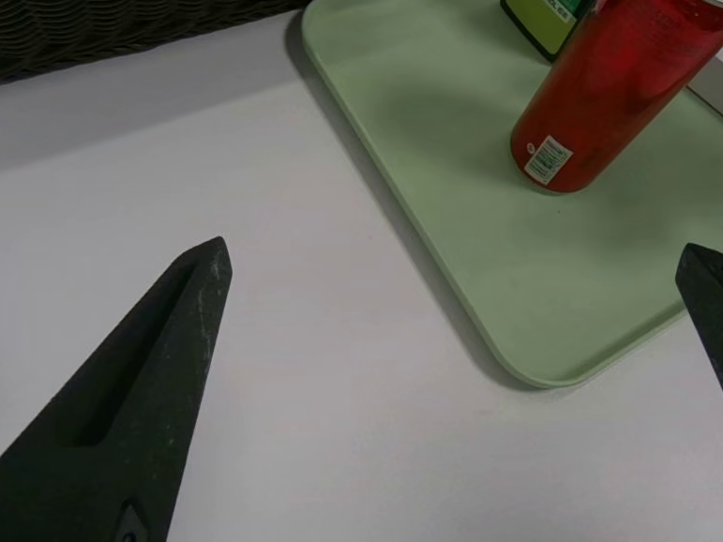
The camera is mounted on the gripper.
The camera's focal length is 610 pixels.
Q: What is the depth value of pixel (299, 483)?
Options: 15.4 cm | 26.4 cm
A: 26.4 cm
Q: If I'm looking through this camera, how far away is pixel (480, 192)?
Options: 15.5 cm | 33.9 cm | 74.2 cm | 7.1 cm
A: 33.9 cm
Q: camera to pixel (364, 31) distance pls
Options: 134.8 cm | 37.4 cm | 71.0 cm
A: 37.4 cm
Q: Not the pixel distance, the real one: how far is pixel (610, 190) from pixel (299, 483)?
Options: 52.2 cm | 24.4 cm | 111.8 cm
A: 24.4 cm
